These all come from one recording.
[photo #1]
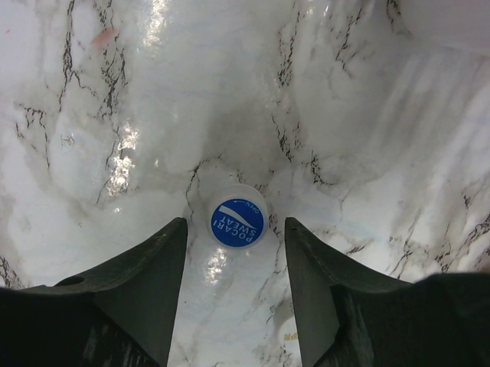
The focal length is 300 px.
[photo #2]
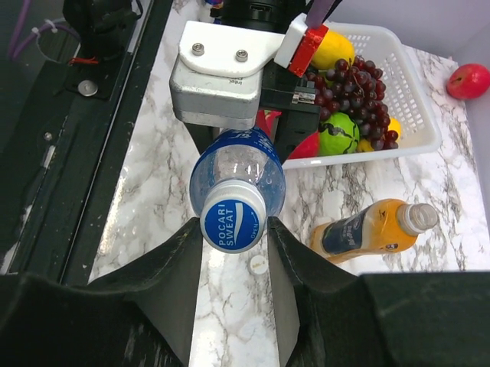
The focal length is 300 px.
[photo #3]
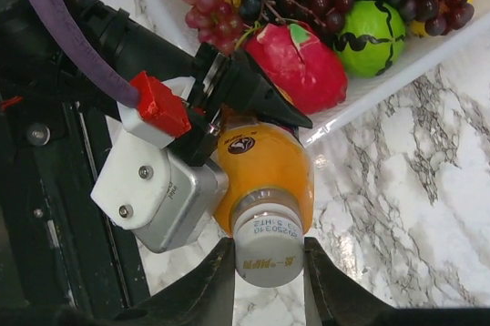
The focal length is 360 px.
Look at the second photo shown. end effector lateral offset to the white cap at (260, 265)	2.6 cm to the right.
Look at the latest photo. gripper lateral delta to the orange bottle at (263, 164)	0.4 cm to the left.
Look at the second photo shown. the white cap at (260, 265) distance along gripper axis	11.9 cm.
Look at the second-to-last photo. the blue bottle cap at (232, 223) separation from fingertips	1.5 cm.
